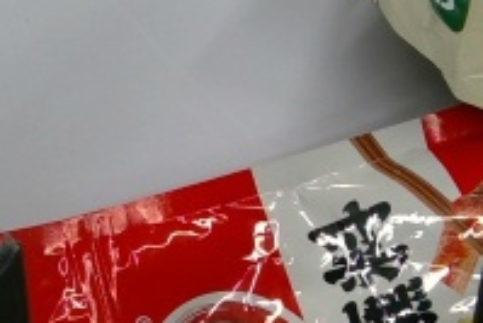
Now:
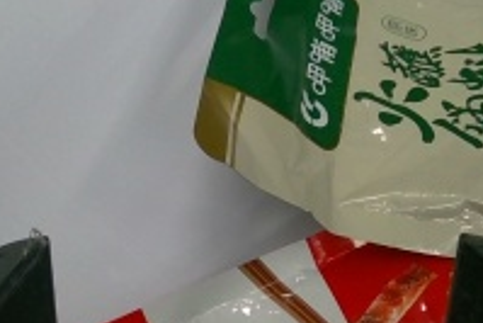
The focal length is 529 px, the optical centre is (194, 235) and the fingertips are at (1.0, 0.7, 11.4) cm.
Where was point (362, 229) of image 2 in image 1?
out of view
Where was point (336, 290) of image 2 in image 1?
[448, 165]
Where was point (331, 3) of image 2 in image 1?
out of view
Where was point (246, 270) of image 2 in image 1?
[357, 144]
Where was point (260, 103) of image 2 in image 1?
out of view
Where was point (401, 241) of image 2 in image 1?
out of view
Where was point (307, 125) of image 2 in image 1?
[436, 4]
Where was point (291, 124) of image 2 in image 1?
out of view
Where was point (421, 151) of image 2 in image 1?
out of view
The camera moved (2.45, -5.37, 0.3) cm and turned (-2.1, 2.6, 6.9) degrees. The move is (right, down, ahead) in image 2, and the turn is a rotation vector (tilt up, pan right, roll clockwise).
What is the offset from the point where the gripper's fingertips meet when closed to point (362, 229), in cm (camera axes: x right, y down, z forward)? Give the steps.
Match in image 1: out of view, so can't triangulate
Estimated depth ≈ 15.5 cm
Right of the camera = (x - centre x) · depth / focal length = (362 - 194) · 15.5 / 529 = 4.9 cm
Down from the camera = (y - centre y) · depth / focal length = (229 - 235) · 15.5 / 529 = -0.2 cm
Offset = (right, down, depth) - fingertips = (4.9, -0.2, 15.5) - (1.0, 0.7, 11.4) = (3.9, -0.9, 4.1) cm
Is that point where the fingertips would close? no
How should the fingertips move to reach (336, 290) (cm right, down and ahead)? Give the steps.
Match in image 1: (448, 165)
Lens distortion: small
Without the rotation = (448, 165) rotated by (2.1, -2.6, -6.9) degrees = (409, 119)
Parallax in y = 119 - 290 = -171 px
Pixels from centre = 119 - 235 = -116 px
Depth = (focal length · move down - pixels from centre · move ahead) / parallax = (529 · (-5.37) - (-116) · 0.3) / (-171) = (-2840.73 - (-34.8)) / (-171) = -2805.93 / (-171) = 16.4 cm
Right of the camera = (x - centre x) · depth / focal length = (336 - 194) · 16.4 / 529 = 4.4 cm
Down from the camera = (y - centre y) · depth / focal length = (290 - 235) · 16.4 / 529 = 1.7 cm
Offset = (right, down, depth) - fingertips = (4.4, 1.7, 16.4) - (1.0, 0.7, 11.4) = (3.4, 1.0, 5.0) cm
Is that point where the fingertips would close? no
